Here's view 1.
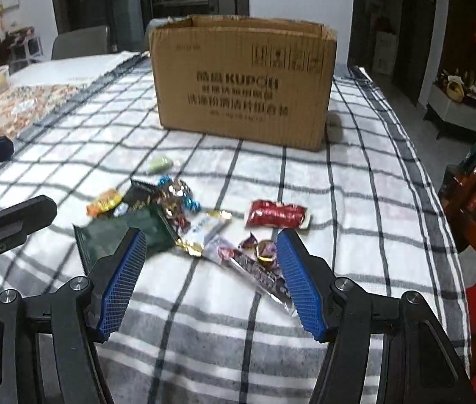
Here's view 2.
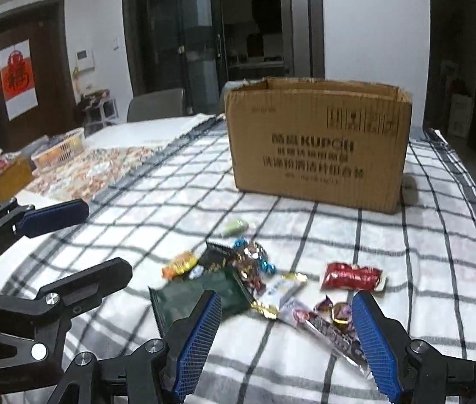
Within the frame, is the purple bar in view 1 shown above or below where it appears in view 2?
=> above
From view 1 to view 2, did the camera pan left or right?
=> left
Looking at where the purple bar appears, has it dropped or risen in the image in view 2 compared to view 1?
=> dropped
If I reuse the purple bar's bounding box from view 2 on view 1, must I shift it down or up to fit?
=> up
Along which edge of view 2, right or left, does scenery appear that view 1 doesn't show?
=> left
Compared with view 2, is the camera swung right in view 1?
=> yes
